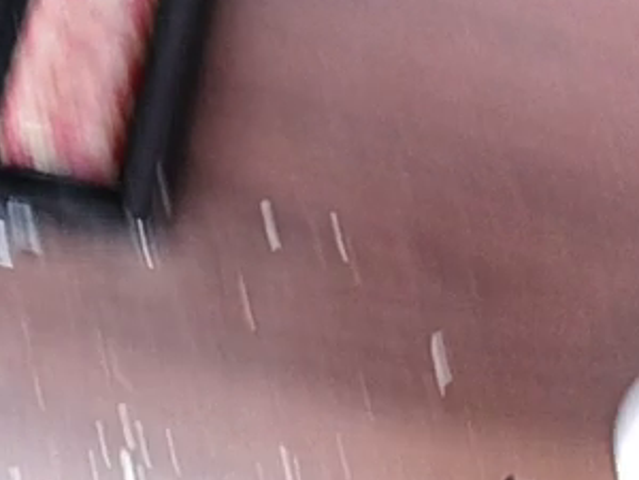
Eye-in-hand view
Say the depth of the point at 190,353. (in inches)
8.7 inches

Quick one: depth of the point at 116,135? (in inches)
7.8 inches

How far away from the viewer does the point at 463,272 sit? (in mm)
218 millimetres

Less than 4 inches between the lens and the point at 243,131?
no

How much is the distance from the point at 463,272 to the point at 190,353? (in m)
0.087 metres

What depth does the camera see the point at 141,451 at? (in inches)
8.5 inches

